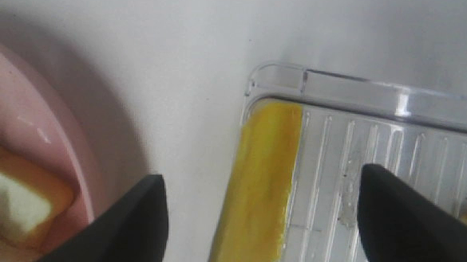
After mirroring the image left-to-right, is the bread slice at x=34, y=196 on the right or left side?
right

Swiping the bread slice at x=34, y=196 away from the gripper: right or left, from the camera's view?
left

